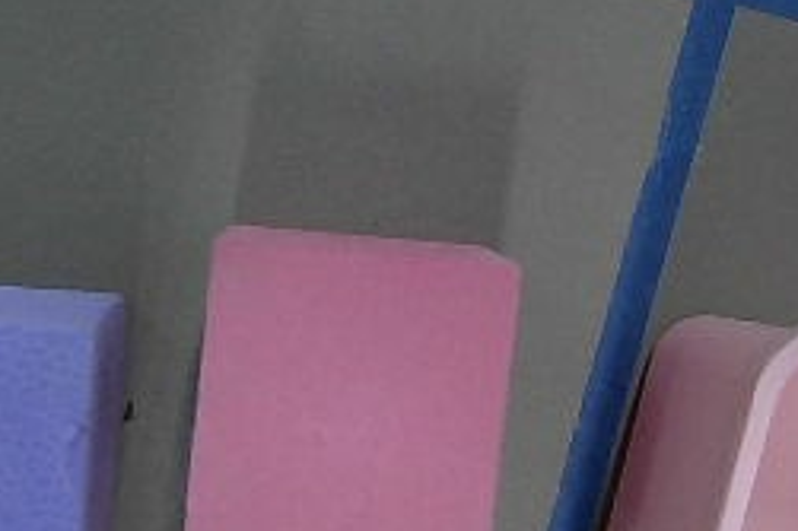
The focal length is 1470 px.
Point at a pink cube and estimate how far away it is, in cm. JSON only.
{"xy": [354, 351], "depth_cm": 28.2}
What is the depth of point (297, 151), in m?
0.338
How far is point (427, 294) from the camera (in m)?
0.283
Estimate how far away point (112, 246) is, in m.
0.337
